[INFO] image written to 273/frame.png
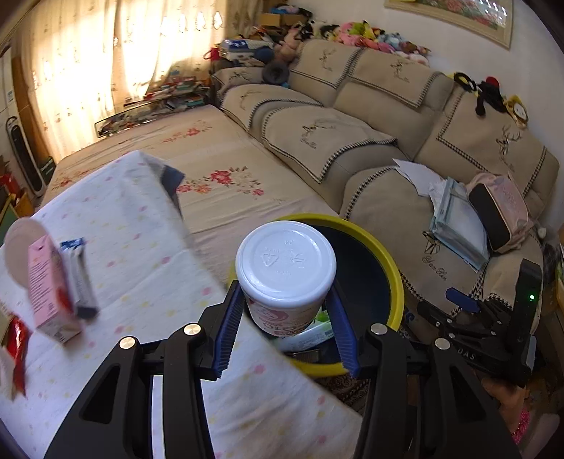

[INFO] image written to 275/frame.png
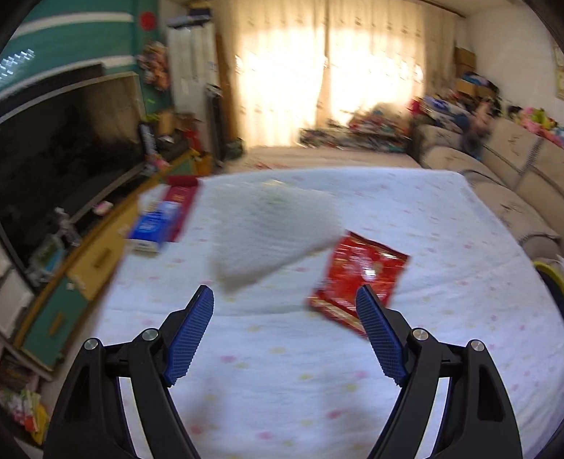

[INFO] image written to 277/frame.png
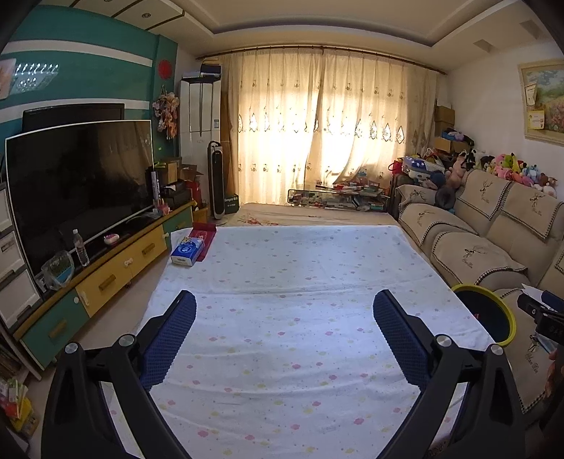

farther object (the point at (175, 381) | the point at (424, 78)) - The point at (424, 78)
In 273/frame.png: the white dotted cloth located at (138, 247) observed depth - 217 mm
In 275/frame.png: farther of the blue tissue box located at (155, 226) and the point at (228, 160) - The point at (228, 160)
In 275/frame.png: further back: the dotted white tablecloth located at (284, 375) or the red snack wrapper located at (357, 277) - The red snack wrapper
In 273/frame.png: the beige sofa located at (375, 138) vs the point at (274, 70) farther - The point at (274, 70)
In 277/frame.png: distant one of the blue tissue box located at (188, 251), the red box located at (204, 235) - The red box
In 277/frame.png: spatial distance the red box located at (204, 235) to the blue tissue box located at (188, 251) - 95 mm
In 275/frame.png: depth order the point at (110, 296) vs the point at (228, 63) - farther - The point at (228, 63)
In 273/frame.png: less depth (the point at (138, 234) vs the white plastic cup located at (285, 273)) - The white plastic cup located at (285, 273)
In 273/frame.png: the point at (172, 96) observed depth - 1769 mm
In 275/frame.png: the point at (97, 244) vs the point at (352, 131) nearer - The point at (97, 244)
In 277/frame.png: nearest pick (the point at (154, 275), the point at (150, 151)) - The point at (154, 275)
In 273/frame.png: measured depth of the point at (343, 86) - 1320 mm
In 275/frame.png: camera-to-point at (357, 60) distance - 1895 mm
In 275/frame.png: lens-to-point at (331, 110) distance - 2346 mm
